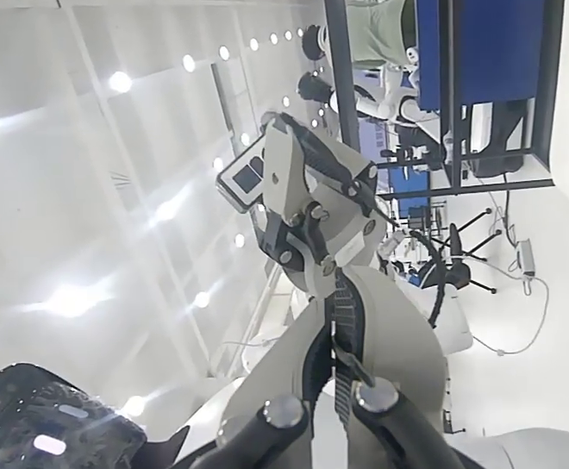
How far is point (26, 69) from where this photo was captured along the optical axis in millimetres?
3906

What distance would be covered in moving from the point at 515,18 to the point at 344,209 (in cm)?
159.7

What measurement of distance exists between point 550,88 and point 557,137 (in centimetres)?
91.9

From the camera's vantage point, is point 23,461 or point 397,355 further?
point 23,461

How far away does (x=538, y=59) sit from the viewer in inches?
57.91

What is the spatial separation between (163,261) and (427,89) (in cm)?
400.0

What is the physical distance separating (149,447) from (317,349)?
54.7cm

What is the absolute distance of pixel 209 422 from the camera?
49.2cm

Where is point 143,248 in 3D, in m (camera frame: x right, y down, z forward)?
(-1.564, 0.162, 4.861)

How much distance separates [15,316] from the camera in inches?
141.33

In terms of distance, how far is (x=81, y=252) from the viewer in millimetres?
4218

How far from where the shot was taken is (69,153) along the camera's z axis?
4.212m

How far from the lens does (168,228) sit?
527.9cm

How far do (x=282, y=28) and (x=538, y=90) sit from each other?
6476 mm

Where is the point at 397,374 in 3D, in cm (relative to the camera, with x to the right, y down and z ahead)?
(2.8, 3.4, 9.5)

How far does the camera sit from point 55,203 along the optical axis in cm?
403.4

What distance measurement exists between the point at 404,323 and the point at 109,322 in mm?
4734

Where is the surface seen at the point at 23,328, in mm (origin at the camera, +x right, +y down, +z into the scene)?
(-2265, 814, 3627)

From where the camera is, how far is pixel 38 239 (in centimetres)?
386.1
